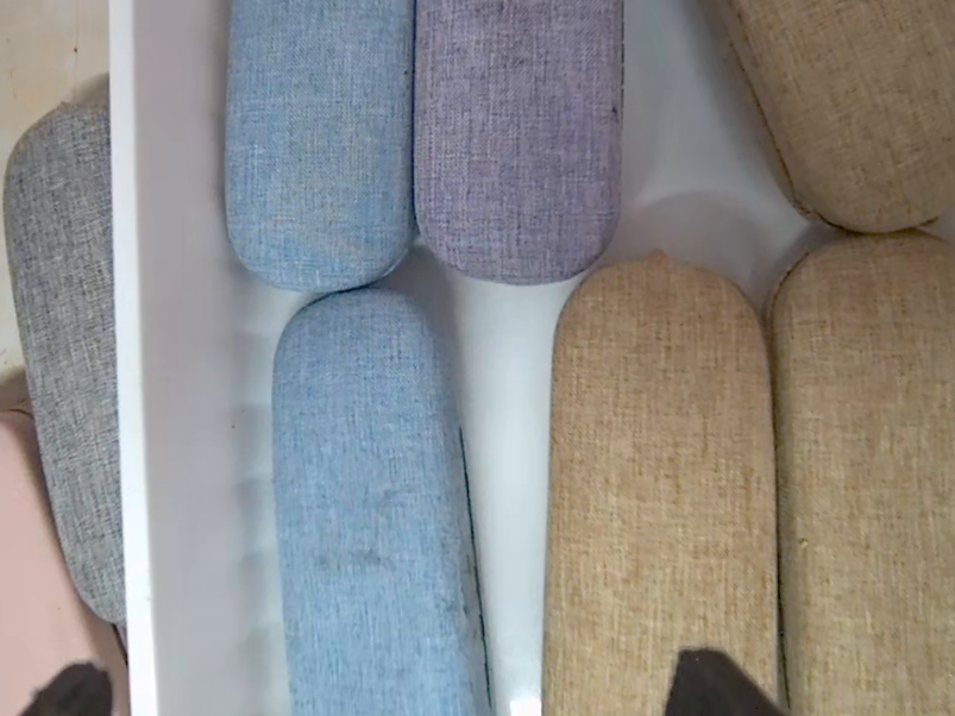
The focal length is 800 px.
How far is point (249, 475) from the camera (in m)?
0.260
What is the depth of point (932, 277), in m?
0.217
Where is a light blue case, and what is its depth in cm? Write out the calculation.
Pixel: (374, 519)
Edges: (283, 601), (474, 579)
Size in pixels = √((474 - 283)² + (601 - 579)²) = 192 px
Actual size ≈ 5.9 cm
Depth = focal length · actual size / size in pixels = 800 · 5.9 / 192 = 24.6 cm
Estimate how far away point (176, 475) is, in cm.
22.7
